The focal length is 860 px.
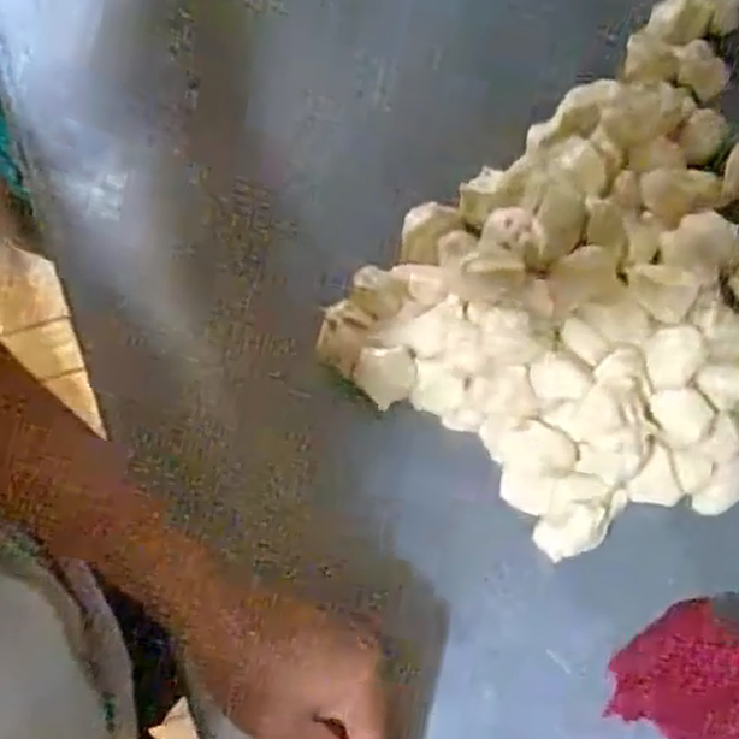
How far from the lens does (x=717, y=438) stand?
51.5 cm

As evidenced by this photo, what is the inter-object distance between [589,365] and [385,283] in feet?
0.485

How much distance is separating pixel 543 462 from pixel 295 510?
0.161 metres

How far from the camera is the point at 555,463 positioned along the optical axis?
0.532m

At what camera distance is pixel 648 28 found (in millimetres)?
629

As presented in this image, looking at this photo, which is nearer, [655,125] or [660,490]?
[660,490]

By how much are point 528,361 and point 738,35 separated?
12.13 inches

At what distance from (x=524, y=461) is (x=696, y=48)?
0.339 metres

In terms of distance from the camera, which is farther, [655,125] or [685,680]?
[655,125]

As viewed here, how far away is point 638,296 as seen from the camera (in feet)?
1.738

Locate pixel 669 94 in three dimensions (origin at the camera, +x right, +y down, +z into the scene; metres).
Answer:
(0.214, -0.194, 0.609)

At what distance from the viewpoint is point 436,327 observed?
556 millimetres

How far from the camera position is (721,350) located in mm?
519

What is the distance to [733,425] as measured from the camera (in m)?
0.515

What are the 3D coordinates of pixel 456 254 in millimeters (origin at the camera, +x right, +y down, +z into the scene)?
(60, -76, 580)

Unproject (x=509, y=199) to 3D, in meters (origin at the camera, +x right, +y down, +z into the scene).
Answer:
(0.095, -0.112, 0.578)

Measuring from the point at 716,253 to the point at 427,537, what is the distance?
0.273 metres

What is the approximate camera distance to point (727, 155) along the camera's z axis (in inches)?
23.79

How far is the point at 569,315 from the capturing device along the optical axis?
54.4 cm

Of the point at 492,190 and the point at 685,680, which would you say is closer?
the point at 685,680

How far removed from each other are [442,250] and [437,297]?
0.103 ft
